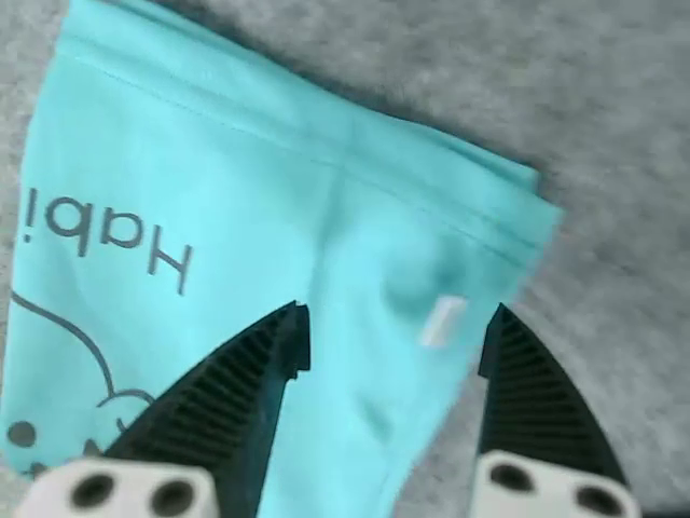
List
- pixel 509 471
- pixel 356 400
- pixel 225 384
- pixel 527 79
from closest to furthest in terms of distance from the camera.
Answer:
pixel 509 471 < pixel 225 384 < pixel 527 79 < pixel 356 400

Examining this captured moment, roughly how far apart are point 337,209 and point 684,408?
0.418 feet

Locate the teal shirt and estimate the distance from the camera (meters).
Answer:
(270,215), 0.158 meters

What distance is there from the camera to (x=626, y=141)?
5.36 inches

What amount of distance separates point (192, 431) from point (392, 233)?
86mm

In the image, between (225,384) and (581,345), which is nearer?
(225,384)

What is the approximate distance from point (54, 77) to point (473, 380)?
0.569 feet

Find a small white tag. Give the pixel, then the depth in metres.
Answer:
(442, 319), 0.157 metres

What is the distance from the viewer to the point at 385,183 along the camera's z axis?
0.149m

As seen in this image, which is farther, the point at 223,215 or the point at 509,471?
the point at 223,215

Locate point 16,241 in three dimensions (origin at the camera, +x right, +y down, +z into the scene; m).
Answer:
(-0.119, -0.004, 0.181)

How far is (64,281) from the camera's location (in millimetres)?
182

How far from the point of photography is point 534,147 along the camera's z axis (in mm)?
142

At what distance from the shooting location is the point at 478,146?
145 mm

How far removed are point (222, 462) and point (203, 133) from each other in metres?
0.107

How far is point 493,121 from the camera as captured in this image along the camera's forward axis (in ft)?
0.465

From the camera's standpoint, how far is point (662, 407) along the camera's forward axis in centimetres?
15.7

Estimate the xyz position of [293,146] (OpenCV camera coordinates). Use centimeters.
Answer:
(-1.4, -3.3, 15.3)

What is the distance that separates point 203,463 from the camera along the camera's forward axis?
0.080 meters
